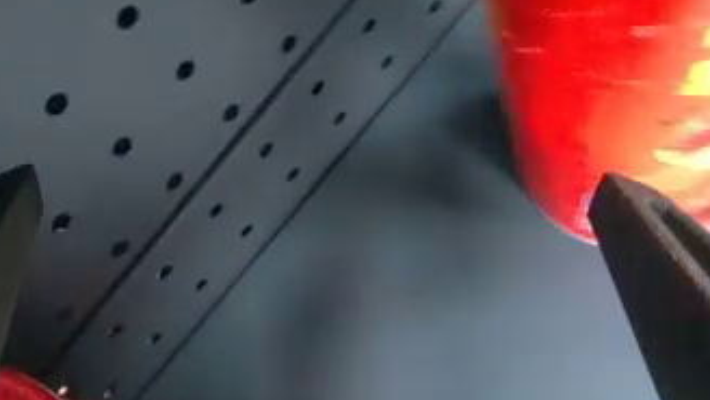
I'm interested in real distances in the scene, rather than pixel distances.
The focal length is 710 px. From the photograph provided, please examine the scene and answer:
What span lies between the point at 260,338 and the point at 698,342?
0.542 feet

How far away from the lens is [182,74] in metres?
0.178

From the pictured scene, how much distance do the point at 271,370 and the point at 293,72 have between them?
0.101m

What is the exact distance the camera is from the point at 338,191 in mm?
254

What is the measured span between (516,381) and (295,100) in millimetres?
108

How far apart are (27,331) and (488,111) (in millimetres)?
165

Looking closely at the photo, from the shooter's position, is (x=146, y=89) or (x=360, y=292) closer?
(x=146, y=89)

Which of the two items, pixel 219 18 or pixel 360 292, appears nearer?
pixel 219 18

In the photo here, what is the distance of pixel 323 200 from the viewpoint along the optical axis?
0.255 meters

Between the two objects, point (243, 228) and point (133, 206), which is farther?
point (243, 228)

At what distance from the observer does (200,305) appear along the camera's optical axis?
24.2cm

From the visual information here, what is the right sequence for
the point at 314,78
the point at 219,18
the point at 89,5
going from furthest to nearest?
the point at 314,78 > the point at 219,18 > the point at 89,5

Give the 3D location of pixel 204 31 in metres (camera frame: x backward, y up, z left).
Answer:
(-0.173, 0.042, 0.037)

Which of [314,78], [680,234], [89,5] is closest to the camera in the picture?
[680,234]

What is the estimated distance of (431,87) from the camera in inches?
10.19

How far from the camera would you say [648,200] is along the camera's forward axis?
121 millimetres

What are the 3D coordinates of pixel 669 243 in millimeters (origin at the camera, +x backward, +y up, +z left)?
(-110, -7, -46)

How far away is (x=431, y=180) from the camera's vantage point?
247mm

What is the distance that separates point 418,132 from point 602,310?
0.276 ft

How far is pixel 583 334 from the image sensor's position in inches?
8.53

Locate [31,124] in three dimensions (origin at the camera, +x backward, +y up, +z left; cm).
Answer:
(-14.8, 1.7, 7.1)

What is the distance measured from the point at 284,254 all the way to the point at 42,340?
0.091 m

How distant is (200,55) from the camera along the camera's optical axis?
176 mm
